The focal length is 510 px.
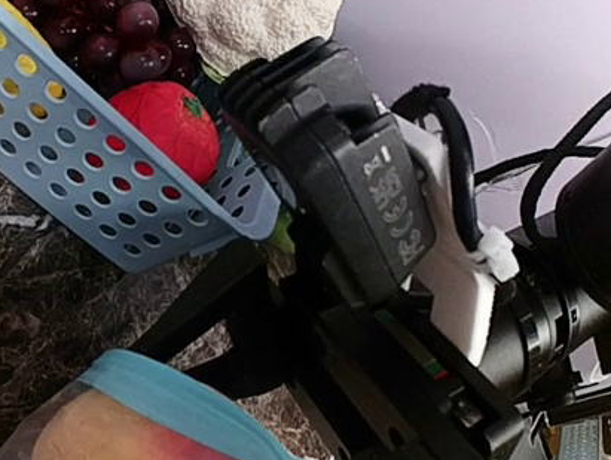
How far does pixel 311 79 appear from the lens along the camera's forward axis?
0.09 meters

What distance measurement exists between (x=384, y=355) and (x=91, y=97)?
12.4 cm

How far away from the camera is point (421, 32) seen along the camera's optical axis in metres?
0.64

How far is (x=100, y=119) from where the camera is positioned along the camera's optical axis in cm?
16.8

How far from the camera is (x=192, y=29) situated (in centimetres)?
25.8

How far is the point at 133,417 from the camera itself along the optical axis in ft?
0.37

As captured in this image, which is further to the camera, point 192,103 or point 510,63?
point 510,63

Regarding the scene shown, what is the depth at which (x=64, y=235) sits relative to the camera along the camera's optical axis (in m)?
0.22

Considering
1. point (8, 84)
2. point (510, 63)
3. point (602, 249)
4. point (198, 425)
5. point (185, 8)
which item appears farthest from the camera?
point (510, 63)

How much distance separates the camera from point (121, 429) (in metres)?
0.11

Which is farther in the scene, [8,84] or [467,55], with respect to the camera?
[467,55]

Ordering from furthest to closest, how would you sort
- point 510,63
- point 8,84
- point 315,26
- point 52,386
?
1. point 510,63
2. point 315,26
3. point 52,386
4. point 8,84

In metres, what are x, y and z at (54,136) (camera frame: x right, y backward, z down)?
(-0.097, -0.179, -0.037)

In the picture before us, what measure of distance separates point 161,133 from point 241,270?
0.258 ft

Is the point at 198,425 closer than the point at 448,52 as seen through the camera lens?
Yes

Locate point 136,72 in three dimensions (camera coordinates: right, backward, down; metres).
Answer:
(-0.080, -0.225, -0.075)

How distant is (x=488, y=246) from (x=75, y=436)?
4.61 inches

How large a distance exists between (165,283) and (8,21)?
6.45 inches

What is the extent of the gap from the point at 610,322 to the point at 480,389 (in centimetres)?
11.6

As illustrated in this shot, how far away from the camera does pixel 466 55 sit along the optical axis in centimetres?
62.8

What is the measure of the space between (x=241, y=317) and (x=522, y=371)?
9.7 cm

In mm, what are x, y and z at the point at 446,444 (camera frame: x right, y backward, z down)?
(33, -109, 50)

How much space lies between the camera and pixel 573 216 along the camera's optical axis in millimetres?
151
